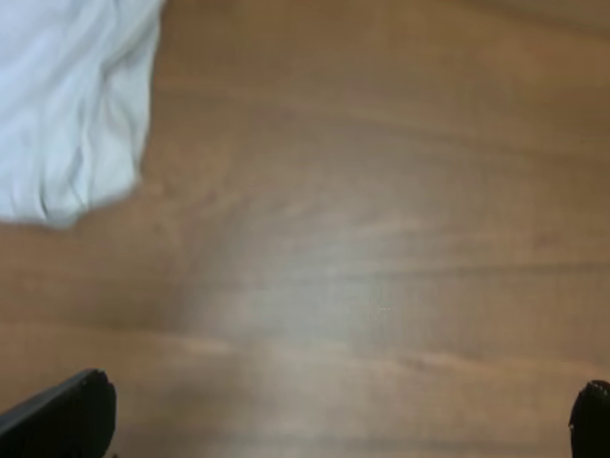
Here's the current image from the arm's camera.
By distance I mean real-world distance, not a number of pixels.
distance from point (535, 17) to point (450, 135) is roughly 191 mm
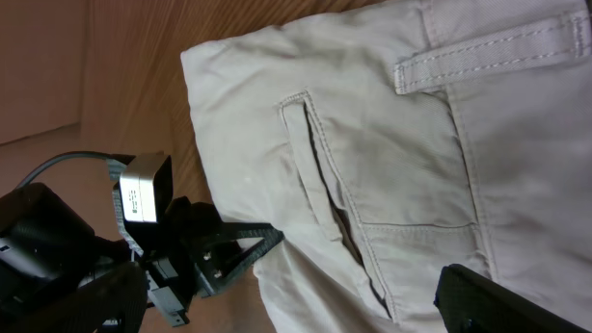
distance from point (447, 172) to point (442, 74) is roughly 46 mm
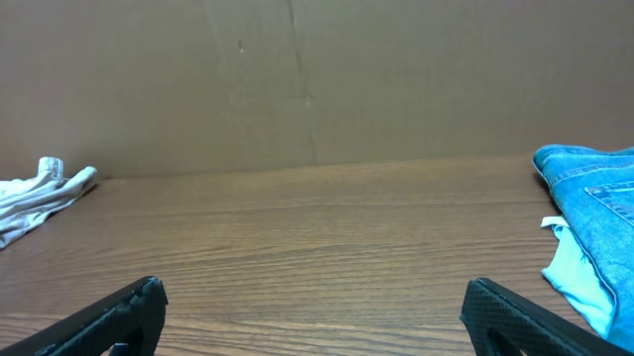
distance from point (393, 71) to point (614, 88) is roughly 351 mm
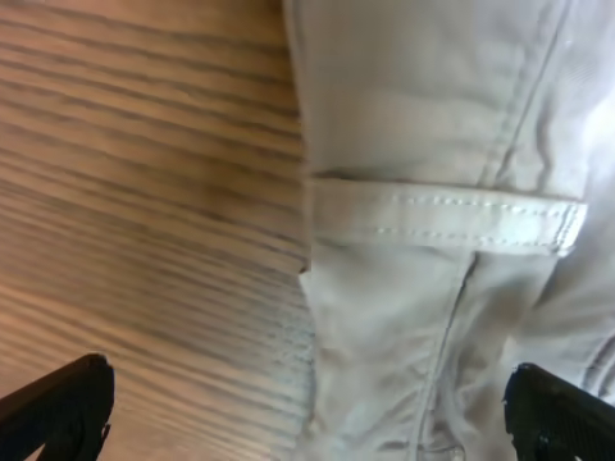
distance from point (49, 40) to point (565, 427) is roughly 169 mm
